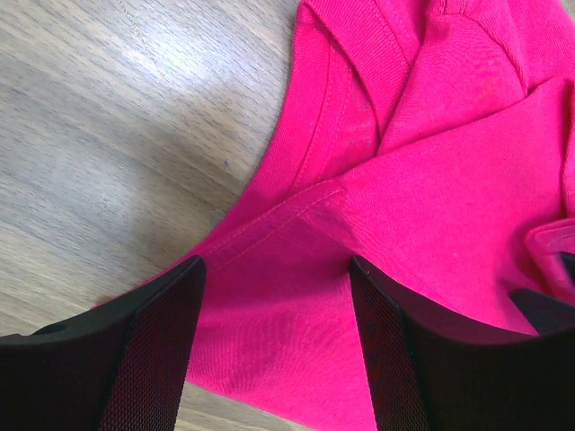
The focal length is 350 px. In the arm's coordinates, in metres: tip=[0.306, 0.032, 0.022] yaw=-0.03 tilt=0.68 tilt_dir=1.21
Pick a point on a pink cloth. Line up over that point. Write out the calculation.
Pink cloth: at (420, 154)
Spot straight below the gripper: (274, 256)
Offset right in the image ≈ 0.064 m
Offset up in the image ≈ 0.042 m
Image right, in the arm's axes = (cos(yaw), sin(yaw)) = (cos(-0.03), sin(-0.03)) = (1.000, -0.030)
Image up, in the arm's axes = (-sin(yaw), cos(yaw)) = (0.030, 1.000)
Move = offset right × image right + offset up × image up = 0.064 × (1.000, -0.030) + 0.042 × (0.030, 1.000) = (0.065, 0.040) m
Goal = tip + move = (0.306, 0.032) + (0.065, 0.040) = (0.371, 0.072) m
Length of the move = √(0.065² + 0.040²) = 0.076 m
Lined up already (within 0.02 m)? 0.076 ≥ 0.02, so no
